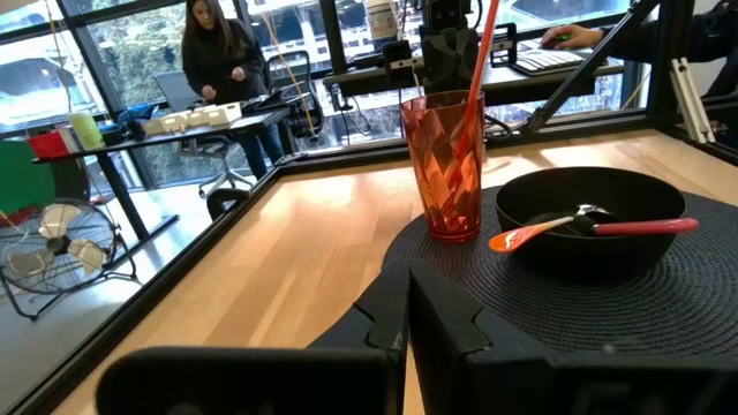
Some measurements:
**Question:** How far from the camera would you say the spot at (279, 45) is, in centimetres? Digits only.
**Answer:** 323.4

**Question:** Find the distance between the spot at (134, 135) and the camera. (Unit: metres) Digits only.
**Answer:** 2.420

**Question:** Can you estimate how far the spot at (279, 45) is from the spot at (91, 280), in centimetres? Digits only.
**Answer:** 230.7

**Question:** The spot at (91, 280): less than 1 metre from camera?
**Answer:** no

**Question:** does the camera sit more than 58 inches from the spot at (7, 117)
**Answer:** yes

